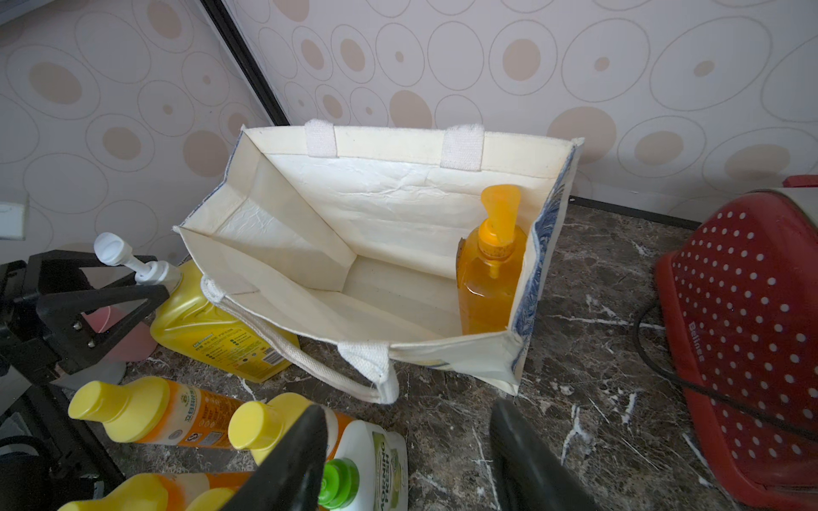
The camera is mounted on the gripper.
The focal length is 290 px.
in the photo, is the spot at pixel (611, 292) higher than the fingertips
Yes.
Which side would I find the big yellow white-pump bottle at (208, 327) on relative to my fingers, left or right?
Should be left.
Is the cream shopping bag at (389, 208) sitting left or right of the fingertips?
Left, I think.
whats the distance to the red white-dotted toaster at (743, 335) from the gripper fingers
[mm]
approx 371 millimeters
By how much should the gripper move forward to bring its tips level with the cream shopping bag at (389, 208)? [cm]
28.8 centimeters in the pointing direction.
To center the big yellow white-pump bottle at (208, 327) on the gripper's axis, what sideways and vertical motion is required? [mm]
Shift 235 millimeters left and 132 millimeters down.
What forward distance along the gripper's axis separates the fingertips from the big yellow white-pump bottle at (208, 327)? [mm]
About 198 millimeters along the axis.
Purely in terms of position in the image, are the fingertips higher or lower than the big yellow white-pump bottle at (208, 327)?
In the image, the fingertips appear lower than the big yellow white-pump bottle at (208, 327).
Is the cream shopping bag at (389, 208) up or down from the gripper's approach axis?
It's down in the gripper's frame.
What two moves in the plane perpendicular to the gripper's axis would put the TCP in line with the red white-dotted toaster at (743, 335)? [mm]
Move 323 millimeters right and 101 millimeters down.
